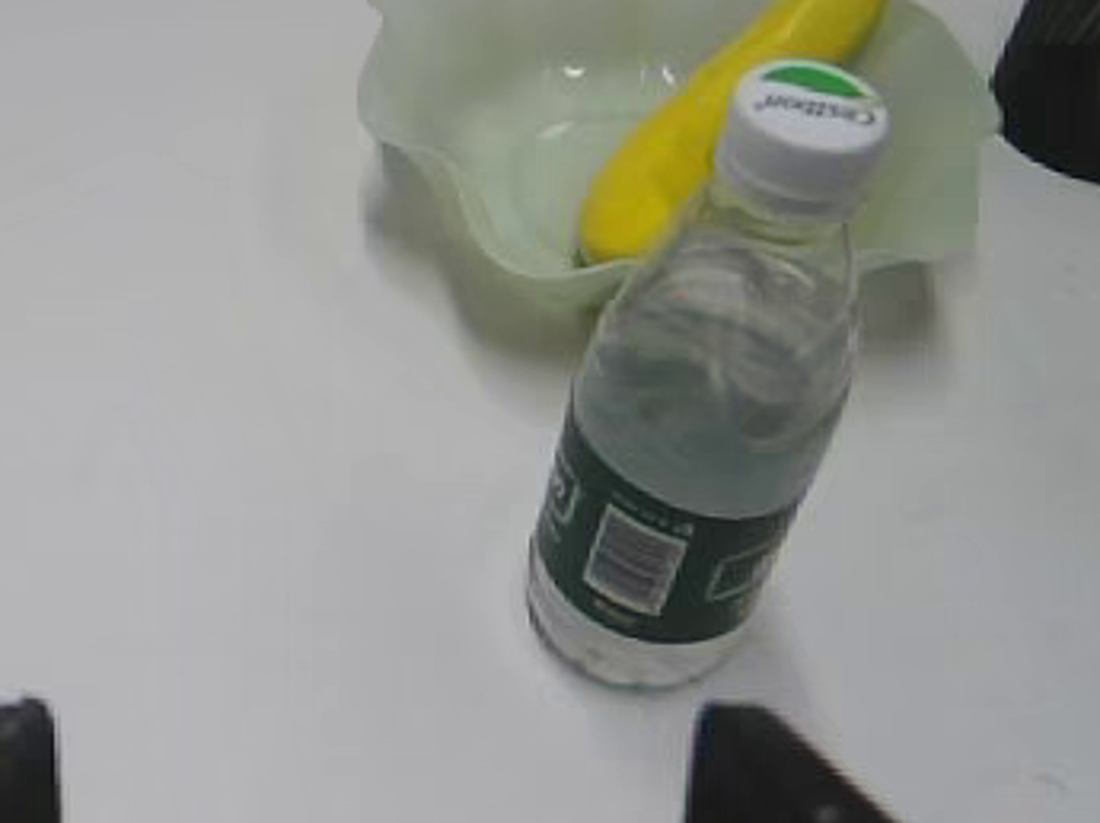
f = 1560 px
Report the depth value at the bottle. The camera is separated from the bottle by 33.9 cm.
The bottle: how wide? From the image, the width of the bottle is estimated at 5.4 cm.
